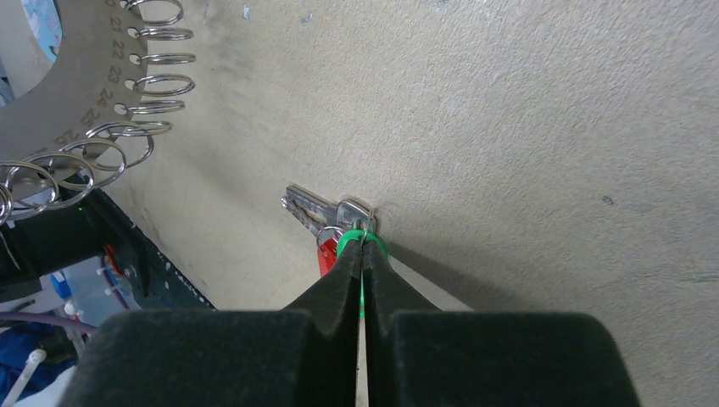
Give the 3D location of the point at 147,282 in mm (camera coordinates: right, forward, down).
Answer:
(-223, 371, 74)

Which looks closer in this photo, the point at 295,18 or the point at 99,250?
the point at 295,18

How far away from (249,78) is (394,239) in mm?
100

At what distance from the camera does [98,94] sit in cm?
14.9

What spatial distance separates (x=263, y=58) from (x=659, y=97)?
14.1 cm

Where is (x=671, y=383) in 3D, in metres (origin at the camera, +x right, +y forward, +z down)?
(0.086, 0.103, 0.049)

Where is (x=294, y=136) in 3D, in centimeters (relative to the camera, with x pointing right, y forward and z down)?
(-3.2, 16.5, -3.3)

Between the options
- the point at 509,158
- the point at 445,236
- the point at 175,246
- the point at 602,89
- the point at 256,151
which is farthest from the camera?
the point at 175,246

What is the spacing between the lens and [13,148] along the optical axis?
138 millimetres

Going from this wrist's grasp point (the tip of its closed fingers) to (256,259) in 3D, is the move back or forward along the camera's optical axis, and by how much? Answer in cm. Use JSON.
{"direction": "forward", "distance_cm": 7.8}

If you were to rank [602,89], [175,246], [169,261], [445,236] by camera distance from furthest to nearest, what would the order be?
[169,261] > [175,246] > [445,236] > [602,89]

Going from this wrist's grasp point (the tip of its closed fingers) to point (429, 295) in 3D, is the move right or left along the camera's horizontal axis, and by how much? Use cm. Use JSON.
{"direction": "right", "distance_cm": 2.7}

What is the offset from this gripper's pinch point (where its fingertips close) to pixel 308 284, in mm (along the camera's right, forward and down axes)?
(-30, 52, 26)

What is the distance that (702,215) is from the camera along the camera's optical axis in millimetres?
85

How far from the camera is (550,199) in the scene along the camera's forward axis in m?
0.11

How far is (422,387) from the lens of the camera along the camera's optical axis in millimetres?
30

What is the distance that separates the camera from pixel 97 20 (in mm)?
144

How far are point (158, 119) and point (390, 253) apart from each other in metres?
0.19

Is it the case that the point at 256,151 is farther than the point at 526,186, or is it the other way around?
the point at 256,151

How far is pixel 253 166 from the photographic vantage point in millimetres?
193

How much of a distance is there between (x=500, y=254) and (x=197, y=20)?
175 mm

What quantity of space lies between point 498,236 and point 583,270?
0.03 meters

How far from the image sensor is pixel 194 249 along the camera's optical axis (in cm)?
28.4

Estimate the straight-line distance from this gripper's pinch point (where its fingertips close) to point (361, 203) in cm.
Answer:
1.8

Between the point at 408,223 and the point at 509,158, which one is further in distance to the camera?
the point at 408,223

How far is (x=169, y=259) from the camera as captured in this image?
331 millimetres
